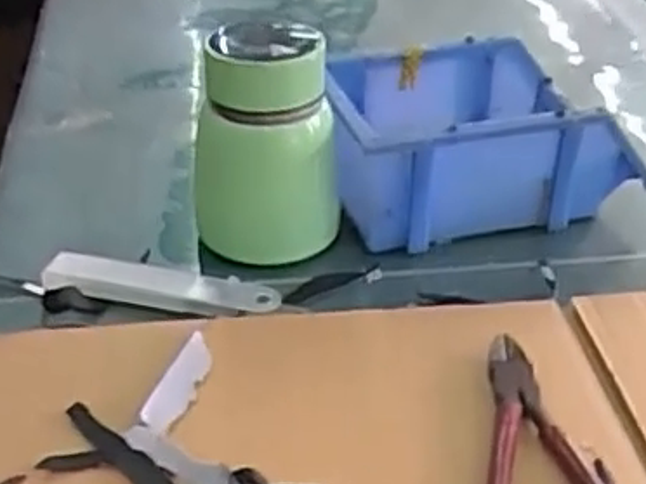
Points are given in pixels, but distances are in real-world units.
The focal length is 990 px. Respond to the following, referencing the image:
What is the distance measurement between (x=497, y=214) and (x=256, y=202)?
14.1 centimetres

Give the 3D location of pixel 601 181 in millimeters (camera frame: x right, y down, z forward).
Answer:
(164, -36, 591)

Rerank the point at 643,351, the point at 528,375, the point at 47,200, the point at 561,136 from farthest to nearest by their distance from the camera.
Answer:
the point at 47,200 > the point at 561,136 > the point at 643,351 > the point at 528,375

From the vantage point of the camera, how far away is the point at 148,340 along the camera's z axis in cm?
47.4

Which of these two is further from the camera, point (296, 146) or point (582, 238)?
point (582, 238)

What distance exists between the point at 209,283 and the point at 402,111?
20.1 cm

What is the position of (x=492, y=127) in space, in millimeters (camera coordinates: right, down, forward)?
(91, -61, 538)

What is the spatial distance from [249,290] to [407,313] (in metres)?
0.085

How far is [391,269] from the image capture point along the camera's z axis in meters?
0.556

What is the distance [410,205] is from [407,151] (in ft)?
0.113

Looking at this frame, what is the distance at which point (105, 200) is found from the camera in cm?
63.0

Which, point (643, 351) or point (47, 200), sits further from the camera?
point (47, 200)

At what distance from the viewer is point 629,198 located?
59.8 cm

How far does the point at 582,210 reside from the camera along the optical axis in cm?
59.4

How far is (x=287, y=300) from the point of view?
1.751 ft

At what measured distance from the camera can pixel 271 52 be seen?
50.4cm

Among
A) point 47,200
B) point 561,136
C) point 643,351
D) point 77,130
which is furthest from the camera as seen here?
point 77,130

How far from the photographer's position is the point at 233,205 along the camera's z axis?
21.90 inches

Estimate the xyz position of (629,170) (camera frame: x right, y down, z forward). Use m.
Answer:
(0.180, -0.042, 0.593)

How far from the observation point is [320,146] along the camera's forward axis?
52.8 cm

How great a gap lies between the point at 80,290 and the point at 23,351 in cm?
6.2

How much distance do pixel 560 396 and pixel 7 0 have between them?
46.57 inches

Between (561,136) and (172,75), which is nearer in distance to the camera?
(561,136)
